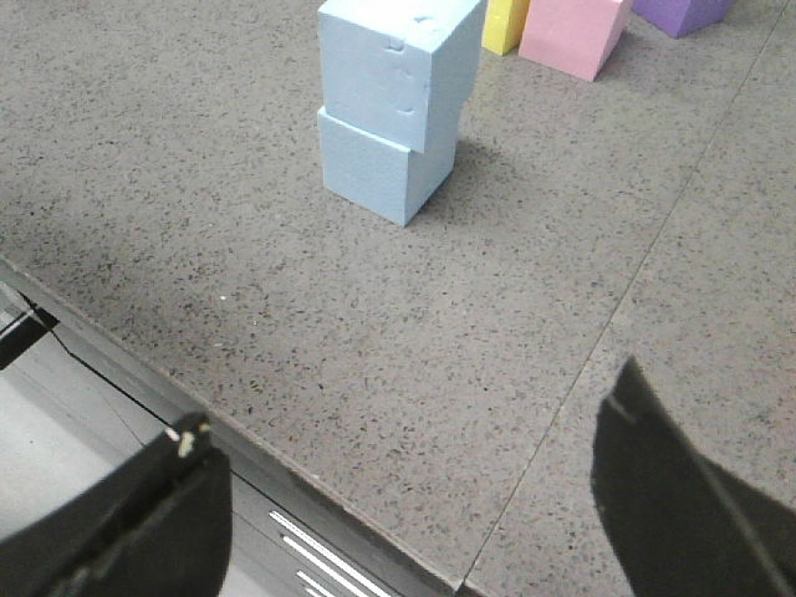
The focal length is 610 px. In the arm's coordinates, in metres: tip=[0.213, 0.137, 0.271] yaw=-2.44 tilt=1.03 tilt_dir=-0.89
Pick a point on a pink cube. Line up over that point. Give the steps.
Pink cube: pixel (570, 36)
Going straight down, the gripper lands: below the image
Offset right in the image ≈ 0.123 m
Offset up in the image ≈ 0.358 m
Image right, in the arm's axes = (cos(yaw), sin(yaw)) = (cos(-2.44), sin(-2.44)) = (-0.764, -0.645)
Image up, in the arm's axes = (-sin(yaw), cos(yaw)) = (0.645, -0.764)
Move = offset right × image right + offset up × image up = 0.123 × (-0.764, -0.645) + 0.358 × (0.645, -0.764) = (0.137, -0.353) m
Target = tip + move = (0.213, 0.137) + (0.137, -0.353) = (0.350, -0.216) m
Distance to move = √(0.137² + (-0.353)²) = 0.379 m
Lined up before the move (within 0.02 m)? 0.379 ≥ 0.02, so no
